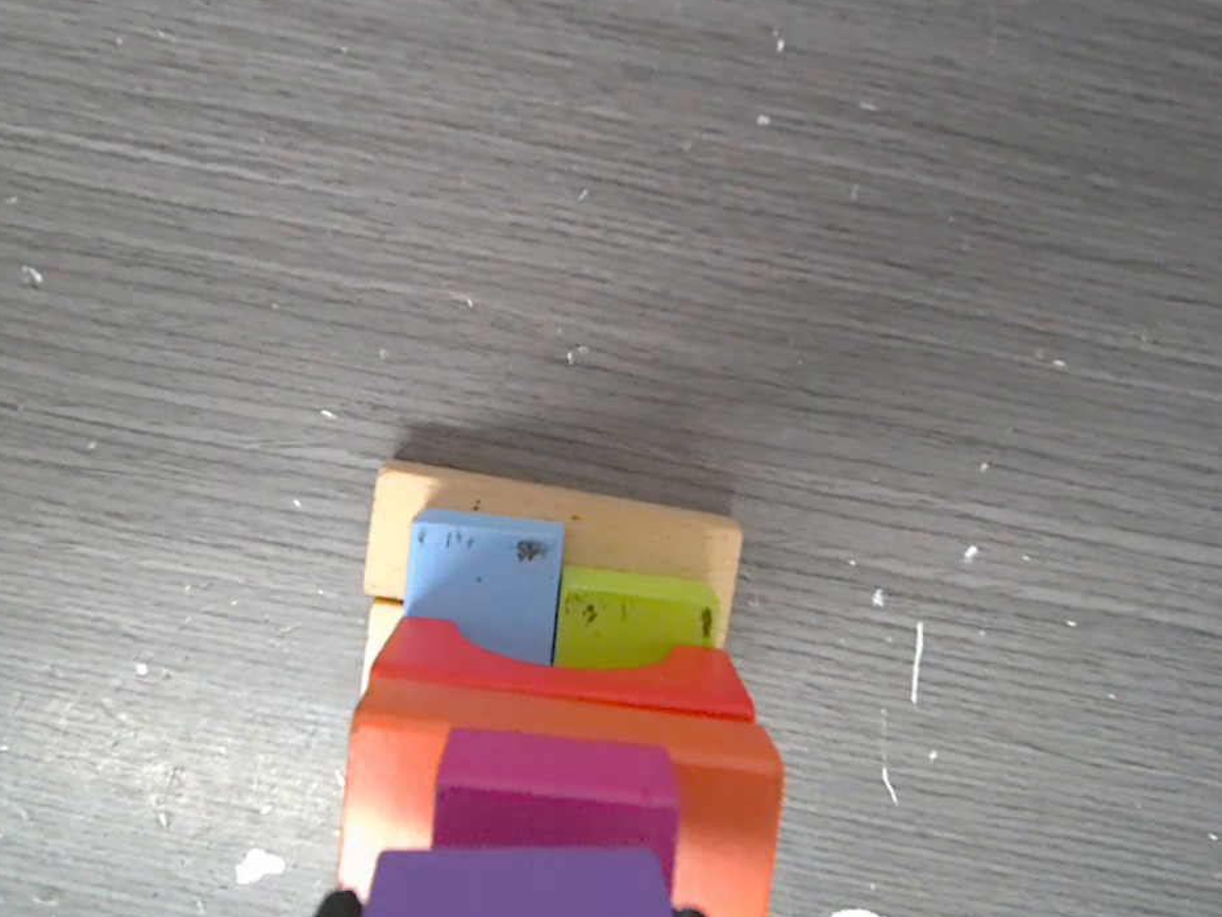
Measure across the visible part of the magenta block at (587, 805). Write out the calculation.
Physical size: about 2.9 cm
Edge pixels: (436, 787), (680, 817)
Size in pixels = sqrt((680 - 436)^2 + (817 - 787)^2) = 246 px
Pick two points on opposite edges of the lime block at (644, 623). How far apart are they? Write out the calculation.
Physical size: about 3.0 cm
Edge pixels: (558, 615), (719, 631)
Size in pixels = sqrt((719 - 558)^2 + (631 - 615)^2) = 162 px
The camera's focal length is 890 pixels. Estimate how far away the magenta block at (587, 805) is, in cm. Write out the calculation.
Depth = focal length * physical size / size in pixels = 890 * 2.9 / 246 = 10.5 cm
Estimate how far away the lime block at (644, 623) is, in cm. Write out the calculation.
Depth = focal length * physical size / size in pixels = 890 * 3.0 / 162 = 16.5 cm
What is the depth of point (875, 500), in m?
0.19
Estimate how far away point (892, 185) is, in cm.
18.4
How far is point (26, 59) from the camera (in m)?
0.19
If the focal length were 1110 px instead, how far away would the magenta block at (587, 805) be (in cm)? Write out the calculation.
Depth = focal length * physical size / size in pixels = 1110 * 2.9 / 246 = 13.1 cm
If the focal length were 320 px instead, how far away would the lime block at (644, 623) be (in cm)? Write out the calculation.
Depth = focal length * physical size / size in pixels = 320 * 3.0 / 162 = 5.9 cm
